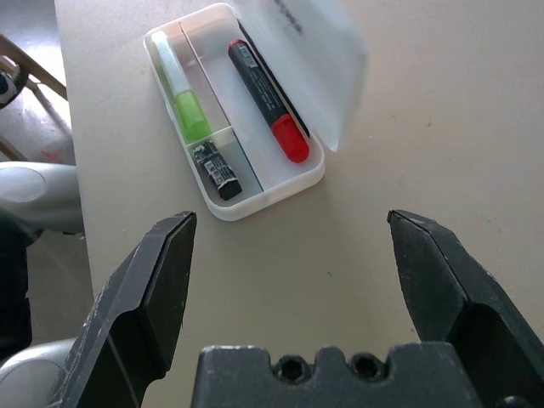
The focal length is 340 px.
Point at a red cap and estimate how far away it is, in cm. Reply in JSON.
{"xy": [290, 138], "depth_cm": 23.6}
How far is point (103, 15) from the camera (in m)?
0.34
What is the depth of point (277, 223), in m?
0.23
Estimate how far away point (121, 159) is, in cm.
26.3
